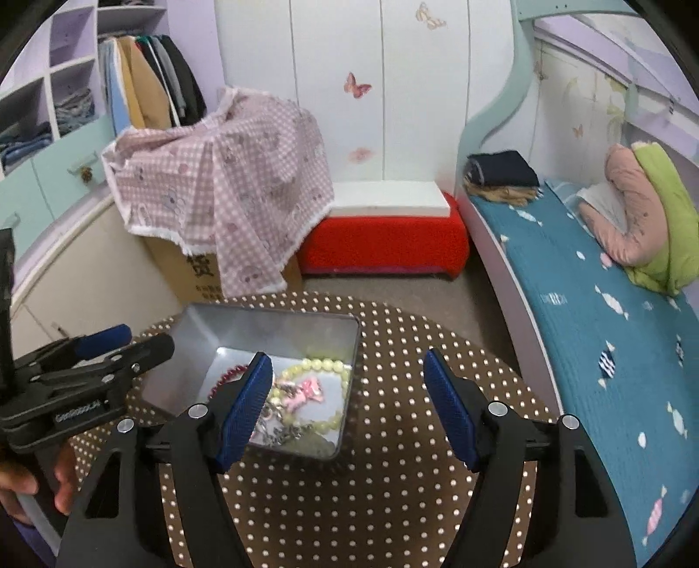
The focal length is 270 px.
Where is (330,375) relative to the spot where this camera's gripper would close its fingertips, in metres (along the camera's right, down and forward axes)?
(-0.013, 0.034, 0.088)

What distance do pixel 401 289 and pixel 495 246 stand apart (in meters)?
0.524

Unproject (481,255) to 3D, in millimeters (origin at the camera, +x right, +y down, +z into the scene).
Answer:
(561, -143, 1000)

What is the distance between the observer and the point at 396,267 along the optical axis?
1.243 metres

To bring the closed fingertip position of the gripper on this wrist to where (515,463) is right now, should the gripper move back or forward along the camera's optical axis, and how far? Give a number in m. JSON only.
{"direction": "back", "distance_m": 0.082}

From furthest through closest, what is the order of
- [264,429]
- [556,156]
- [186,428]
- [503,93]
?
[556,156] → [503,93] → [264,429] → [186,428]

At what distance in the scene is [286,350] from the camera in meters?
0.221

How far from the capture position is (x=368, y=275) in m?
1.349

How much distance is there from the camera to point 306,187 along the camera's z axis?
1054 mm

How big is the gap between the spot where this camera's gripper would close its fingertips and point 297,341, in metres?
0.088

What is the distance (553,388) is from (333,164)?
1302mm

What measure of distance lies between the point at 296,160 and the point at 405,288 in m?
0.757

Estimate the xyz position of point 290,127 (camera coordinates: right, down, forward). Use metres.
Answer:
(-0.200, -0.604, 0.859)

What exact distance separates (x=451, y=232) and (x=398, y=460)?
3.565 ft

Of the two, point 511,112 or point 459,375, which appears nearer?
point 459,375

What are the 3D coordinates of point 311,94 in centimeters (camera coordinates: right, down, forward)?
(-15.4, -91.5, 101.4)

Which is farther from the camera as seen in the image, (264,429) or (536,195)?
(536,195)

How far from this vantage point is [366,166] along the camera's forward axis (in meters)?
1.265

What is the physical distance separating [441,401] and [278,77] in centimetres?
138.6

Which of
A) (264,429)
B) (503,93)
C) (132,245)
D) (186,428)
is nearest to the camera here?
(186,428)

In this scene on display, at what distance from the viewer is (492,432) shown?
0.063 metres

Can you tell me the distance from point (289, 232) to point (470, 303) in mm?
865

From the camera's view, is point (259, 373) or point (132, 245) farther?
point (132, 245)

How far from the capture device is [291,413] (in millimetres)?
192

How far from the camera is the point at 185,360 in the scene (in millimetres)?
191

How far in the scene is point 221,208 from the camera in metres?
0.592

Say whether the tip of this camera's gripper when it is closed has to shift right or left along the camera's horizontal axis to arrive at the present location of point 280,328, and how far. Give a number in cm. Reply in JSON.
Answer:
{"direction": "left", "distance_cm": 4.9}
